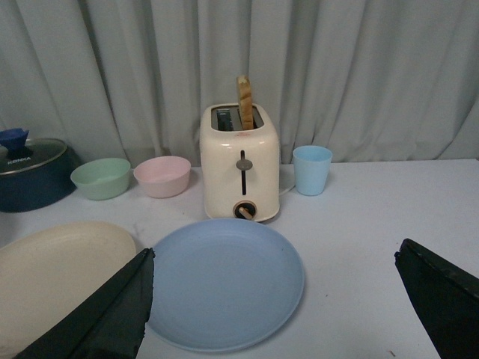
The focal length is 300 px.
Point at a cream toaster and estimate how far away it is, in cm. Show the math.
Position in the image: (240, 158)
Edges: (201, 162), (278, 162)
Span in pixels = 278 - 201 = 77 px
True span ≈ 12.4 cm
Distance = focal length * true span / span in pixels = 300 * 12.4 / 77 = 48.3 cm
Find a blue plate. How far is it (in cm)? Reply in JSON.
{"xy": [228, 282], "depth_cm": 41.7}
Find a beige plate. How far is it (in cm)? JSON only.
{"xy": [52, 268], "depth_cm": 44.7}
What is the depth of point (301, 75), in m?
0.607
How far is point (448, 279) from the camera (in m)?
0.077
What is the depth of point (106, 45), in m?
0.566
